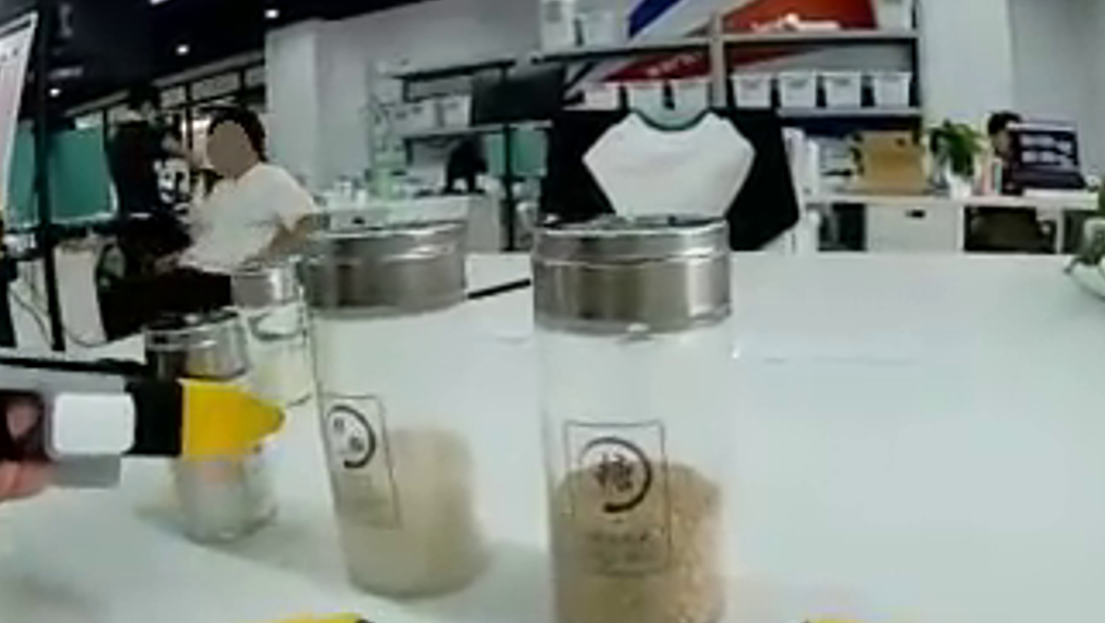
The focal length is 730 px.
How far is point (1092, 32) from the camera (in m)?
4.026
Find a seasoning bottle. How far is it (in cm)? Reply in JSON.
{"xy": [225, 493], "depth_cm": 25.8}
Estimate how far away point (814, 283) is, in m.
0.796
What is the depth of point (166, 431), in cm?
21.7
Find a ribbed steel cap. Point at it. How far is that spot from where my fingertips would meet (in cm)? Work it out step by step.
Where the fingertips would meet: pixel (643, 595), depth: about 12.8 cm
Ribbed steel cap: pixel (614, 270), depth: about 17.4 cm
Ahead = object depth - fingertip depth = 17.4 - 12.8 = 4.6 cm
Right of the fingertips: about -0.4 cm
Down from the fingertips: about -6.3 cm
Total distance = sqrt(ahead^2 + right^2 + down^2) = sqrt(4.6^2 + (-0.4)^2 + (-6.3)^2) = 7.8 cm
